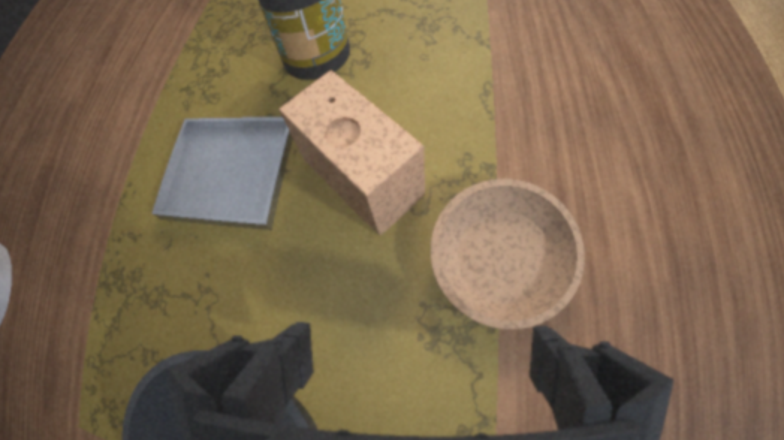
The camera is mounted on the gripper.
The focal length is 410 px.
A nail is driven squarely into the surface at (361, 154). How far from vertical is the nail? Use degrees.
0
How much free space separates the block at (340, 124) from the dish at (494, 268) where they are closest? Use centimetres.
1.9
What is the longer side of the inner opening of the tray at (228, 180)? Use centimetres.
8.5
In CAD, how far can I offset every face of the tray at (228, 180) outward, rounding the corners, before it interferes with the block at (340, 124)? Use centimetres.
1.2
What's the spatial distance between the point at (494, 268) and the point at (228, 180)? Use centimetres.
18.0
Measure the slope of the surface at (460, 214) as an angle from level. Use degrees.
50
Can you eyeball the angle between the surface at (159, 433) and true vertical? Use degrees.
13
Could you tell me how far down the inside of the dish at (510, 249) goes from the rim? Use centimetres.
1.3
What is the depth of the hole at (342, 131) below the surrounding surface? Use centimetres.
0.4
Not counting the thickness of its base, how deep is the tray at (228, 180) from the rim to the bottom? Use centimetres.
0.8
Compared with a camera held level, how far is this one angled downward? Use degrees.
68
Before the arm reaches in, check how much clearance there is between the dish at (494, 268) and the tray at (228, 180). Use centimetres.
9.9
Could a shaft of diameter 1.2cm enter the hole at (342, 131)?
yes
